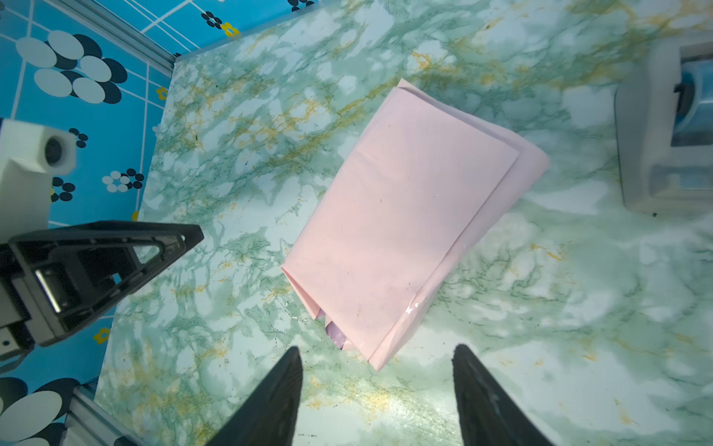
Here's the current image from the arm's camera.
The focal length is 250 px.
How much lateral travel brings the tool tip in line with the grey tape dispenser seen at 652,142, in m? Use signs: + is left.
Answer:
-0.210
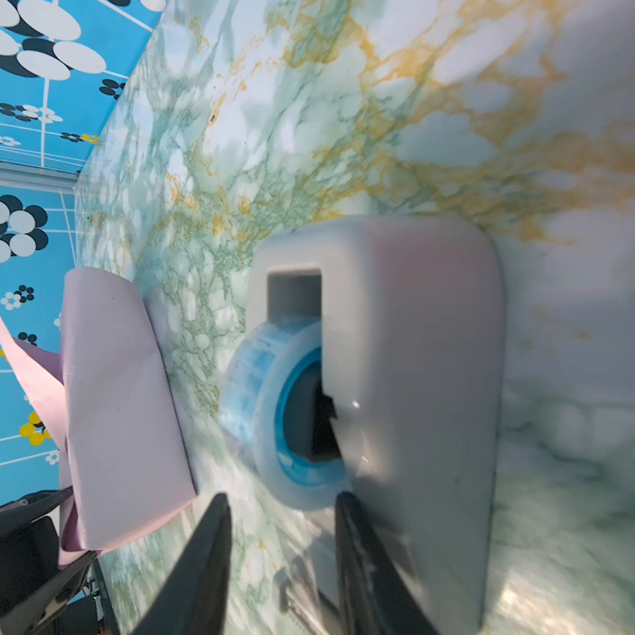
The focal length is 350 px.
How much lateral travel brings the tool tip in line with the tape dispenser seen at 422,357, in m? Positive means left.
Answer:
-0.032
